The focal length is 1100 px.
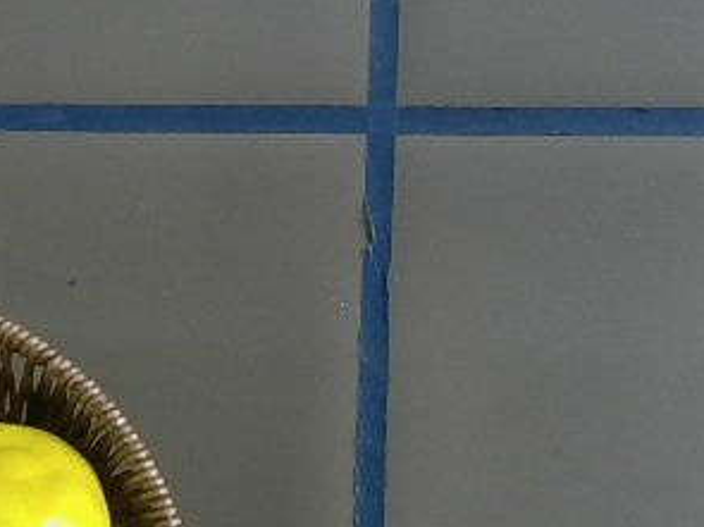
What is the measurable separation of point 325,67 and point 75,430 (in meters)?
0.153

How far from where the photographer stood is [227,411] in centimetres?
38.5

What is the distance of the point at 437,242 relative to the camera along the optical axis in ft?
1.265

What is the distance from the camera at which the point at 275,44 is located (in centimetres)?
39.4

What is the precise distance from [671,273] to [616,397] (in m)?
0.046

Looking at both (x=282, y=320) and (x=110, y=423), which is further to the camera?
(x=282, y=320)

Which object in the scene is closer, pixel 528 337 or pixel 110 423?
pixel 110 423

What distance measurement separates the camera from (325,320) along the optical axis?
15.19 inches

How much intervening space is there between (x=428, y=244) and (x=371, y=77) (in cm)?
6.3

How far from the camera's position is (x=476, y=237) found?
38.5 centimetres

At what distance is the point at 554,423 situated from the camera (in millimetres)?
379

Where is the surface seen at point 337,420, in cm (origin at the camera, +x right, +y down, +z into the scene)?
(-0.5, 5.5, 38.3)

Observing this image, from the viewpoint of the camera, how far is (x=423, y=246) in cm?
38.6

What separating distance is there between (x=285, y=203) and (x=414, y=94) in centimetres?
5.9

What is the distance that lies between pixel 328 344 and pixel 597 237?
3.92 inches

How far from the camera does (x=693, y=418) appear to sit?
0.376 metres

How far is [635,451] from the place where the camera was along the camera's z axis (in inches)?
14.83

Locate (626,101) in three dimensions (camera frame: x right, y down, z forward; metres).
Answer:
(0.094, -0.056, 0.385)

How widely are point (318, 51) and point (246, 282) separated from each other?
0.283ft

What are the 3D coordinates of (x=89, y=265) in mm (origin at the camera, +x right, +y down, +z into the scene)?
(-94, 1, 392)
